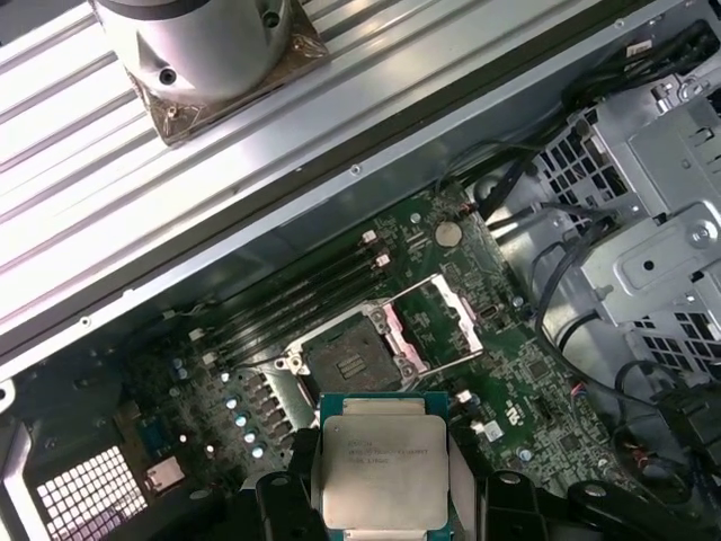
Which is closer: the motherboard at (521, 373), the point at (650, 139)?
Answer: The point at (650, 139) is closer.
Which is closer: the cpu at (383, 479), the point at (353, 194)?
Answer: The cpu at (383, 479) is closer.
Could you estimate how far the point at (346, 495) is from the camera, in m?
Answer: It's 0.151 m away.
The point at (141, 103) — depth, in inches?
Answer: Its depth is about 15.0 in.
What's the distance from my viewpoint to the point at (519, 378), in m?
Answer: It's 0.337 m away.
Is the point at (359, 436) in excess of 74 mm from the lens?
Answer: yes
